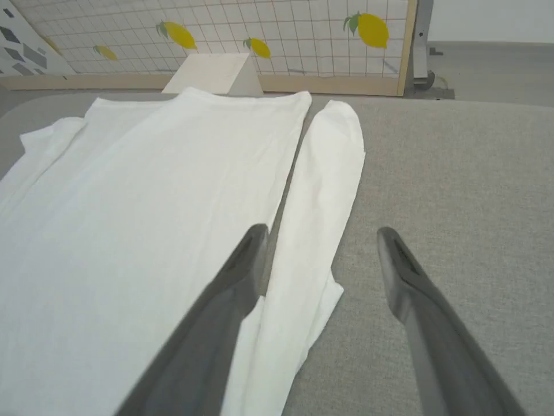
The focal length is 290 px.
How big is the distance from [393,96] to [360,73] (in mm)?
133

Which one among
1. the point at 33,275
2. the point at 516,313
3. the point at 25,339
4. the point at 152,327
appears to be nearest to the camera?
the point at 516,313

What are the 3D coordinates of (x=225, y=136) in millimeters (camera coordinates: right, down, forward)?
(-64, -91, 375)

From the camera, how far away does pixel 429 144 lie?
0.986ft

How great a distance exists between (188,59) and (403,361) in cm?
103.8

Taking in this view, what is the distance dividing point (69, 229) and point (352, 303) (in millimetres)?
319

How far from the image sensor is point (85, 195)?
1.204 ft

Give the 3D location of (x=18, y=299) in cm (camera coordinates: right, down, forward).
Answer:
(-26.2, 9.3, 31.3)

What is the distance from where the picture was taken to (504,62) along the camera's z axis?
32.41 inches

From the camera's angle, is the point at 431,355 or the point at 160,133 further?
the point at 160,133

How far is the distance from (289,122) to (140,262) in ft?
0.762

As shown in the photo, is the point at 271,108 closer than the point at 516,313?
No

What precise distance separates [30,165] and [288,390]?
46.3cm

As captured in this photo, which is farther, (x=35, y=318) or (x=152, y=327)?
(x=35, y=318)

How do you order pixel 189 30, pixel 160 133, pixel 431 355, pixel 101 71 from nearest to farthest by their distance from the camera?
pixel 431 355 < pixel 160 133 < pixel 189 30 < pixel 101 71

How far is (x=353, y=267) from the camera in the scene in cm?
24.5

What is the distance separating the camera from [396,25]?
0.687 m

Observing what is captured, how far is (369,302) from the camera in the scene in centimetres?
22.7

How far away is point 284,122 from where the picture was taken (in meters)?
0.369

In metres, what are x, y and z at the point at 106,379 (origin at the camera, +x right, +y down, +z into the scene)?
(-0.142, 0.143, 0.251)

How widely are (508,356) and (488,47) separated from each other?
1.021 m

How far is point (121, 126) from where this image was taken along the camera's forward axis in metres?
0.436

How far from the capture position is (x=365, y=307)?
226 millimetres
